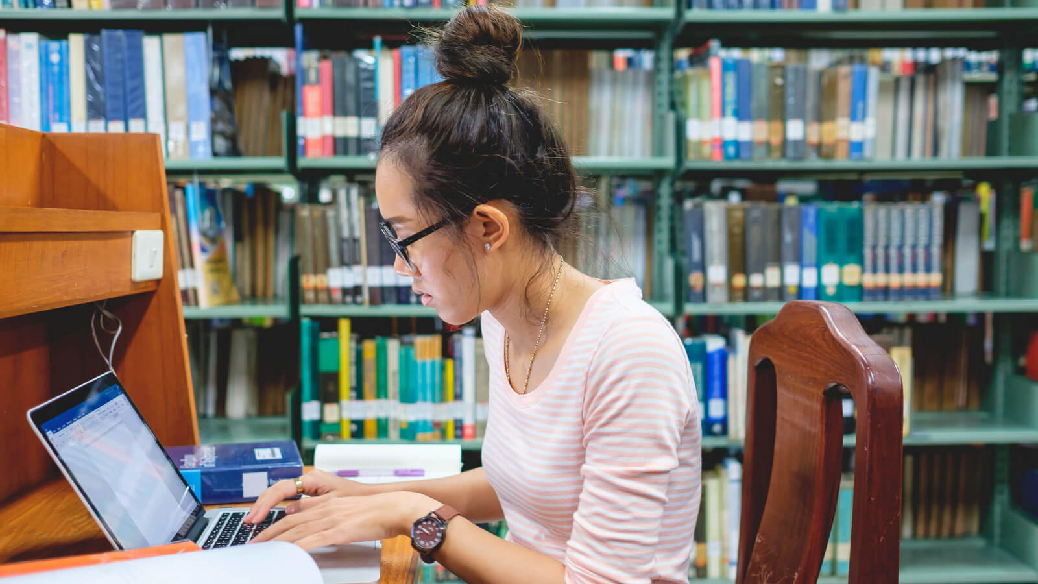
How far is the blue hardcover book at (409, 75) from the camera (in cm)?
184.2
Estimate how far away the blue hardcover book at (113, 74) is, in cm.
178.1
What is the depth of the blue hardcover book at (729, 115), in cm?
185.5
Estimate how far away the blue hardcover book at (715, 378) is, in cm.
189.3
